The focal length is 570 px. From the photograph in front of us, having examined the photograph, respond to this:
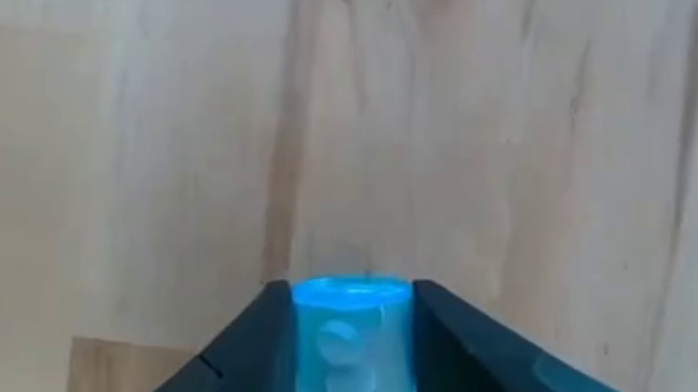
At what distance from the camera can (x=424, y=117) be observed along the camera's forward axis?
0.379ft

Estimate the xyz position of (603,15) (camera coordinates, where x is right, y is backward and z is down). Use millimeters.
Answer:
(50, -117, -36)

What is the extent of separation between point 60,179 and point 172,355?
4.3cm

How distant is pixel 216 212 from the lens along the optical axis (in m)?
0.114

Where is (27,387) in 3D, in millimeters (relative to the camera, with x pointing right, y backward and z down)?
(-67, -112, 40)

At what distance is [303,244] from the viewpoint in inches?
4.51

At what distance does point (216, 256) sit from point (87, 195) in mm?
29

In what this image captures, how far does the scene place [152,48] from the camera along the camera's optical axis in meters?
0.113

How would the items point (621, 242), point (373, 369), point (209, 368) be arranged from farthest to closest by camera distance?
point (621, 242) → point (373, 369) → point (209, 368)

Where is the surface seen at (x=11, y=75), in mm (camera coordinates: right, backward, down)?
(-69, -111, -25)

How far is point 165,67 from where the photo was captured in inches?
4.45

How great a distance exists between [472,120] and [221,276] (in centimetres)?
5.9

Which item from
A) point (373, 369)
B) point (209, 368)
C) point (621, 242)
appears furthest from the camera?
point (621, 242)

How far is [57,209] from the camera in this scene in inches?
4.41

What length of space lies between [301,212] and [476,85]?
0.043 m

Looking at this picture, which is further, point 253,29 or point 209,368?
point 253,29

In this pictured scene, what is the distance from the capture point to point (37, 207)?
0.112 meters

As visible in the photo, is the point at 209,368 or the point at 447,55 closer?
the point at 209,368

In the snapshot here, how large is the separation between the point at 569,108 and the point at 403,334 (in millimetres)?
56

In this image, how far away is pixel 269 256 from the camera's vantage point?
114 millimetres

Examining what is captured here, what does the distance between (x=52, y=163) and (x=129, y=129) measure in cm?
1.8

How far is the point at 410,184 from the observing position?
0.116 m

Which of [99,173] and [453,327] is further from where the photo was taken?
[99,173]
